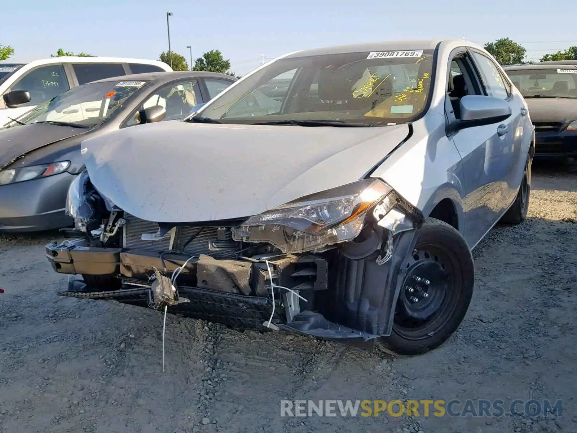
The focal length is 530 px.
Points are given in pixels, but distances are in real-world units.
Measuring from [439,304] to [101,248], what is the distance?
6.04 feet

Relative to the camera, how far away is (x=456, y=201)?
3.15m

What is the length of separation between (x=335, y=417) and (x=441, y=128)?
1.70m

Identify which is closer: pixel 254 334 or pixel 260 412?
pixel 260 412

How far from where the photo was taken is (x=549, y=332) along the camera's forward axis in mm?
3193

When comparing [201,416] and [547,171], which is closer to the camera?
[201,416]

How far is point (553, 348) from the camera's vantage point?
118 inches

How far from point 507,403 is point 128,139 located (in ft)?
8.17

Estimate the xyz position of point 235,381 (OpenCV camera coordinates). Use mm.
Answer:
(-272, 848, 2756)

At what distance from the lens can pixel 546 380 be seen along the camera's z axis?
2.69 m

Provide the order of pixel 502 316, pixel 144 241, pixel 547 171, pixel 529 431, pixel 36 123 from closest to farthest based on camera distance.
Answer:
pixel 529 431 → pixel 144 241 → pixel 502 316 → pixel 36 123 → pixel 547 171

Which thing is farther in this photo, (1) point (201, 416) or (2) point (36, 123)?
(2) point (36, 123)

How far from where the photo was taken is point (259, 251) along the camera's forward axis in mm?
2455

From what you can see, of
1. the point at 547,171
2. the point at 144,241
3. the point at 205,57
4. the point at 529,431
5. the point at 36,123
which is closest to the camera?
the point at 529,431

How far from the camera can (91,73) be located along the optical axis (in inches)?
340

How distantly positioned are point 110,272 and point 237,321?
713mm

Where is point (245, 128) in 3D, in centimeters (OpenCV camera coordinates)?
(-26, -54, 326)

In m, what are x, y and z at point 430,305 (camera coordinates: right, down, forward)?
(0.79, 0.49, 2.97)

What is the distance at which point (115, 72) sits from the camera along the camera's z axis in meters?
8.82

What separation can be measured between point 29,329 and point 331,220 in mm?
2251

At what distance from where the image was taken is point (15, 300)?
3.90 metres

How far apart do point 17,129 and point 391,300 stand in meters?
4.81

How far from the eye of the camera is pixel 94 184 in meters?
2.92
